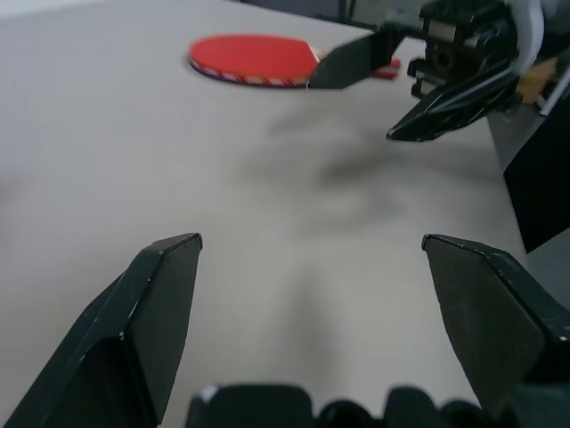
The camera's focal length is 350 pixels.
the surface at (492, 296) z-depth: 70 mm.
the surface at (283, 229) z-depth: 206 mm.
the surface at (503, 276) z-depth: 69 mm.
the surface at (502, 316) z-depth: 67 mm.
